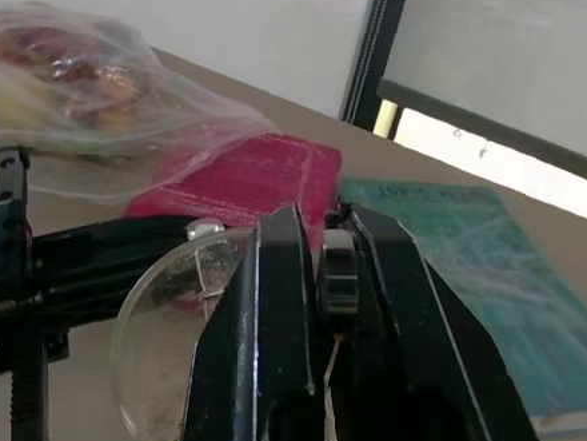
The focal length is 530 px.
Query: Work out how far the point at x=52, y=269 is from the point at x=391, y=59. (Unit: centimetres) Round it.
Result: 69 centimetres
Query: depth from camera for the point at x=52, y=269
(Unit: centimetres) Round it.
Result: 19 centimetres
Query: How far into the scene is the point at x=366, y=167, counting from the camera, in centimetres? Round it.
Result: 55 centimetres
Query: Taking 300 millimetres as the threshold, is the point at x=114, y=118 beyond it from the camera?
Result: yes
